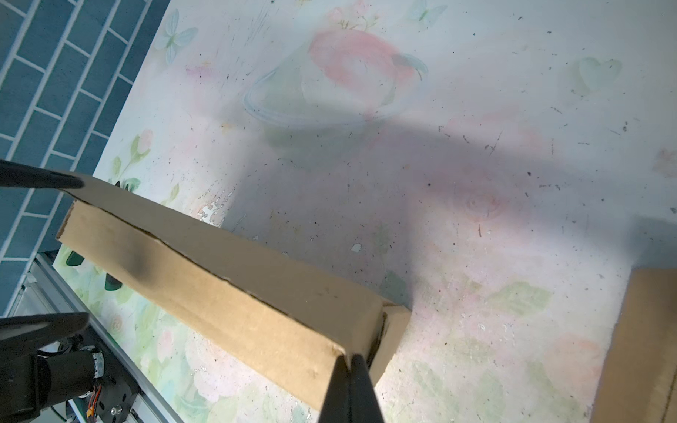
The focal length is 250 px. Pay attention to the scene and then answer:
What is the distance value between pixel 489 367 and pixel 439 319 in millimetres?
57

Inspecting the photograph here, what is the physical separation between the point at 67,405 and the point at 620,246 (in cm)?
78.8

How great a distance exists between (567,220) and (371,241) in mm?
190

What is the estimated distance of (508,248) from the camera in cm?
24.1

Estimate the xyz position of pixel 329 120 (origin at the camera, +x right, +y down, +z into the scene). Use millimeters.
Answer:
(-10, -114, 347)

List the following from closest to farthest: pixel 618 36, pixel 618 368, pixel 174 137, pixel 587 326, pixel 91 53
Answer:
pixel 618 368 < pixel 587 326 < pixel 618 36 < pixel 174 137 < pixel 91 53

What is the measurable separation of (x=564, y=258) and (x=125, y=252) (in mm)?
359

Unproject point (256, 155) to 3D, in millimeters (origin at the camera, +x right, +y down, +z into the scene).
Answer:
(-121, -76, 382)

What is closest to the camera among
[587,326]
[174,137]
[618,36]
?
[587,326]

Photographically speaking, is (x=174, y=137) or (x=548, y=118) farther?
(x=174, y=137)

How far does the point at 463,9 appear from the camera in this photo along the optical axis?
1.017 feet

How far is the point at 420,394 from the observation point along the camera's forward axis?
0.242m

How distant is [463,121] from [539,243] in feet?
0.467

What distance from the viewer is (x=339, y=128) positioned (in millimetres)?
339

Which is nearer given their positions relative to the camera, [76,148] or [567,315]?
[567,315]

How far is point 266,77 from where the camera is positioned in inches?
16.02

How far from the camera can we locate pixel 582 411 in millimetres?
196

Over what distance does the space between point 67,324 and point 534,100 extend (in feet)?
1.338

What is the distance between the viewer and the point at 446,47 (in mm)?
308

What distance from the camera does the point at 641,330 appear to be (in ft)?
0.569

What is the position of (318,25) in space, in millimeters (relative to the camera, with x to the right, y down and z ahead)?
(-28, -258, 389)

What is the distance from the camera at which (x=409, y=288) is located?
10.48 inches

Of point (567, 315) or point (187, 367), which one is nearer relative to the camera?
point (567, 315)
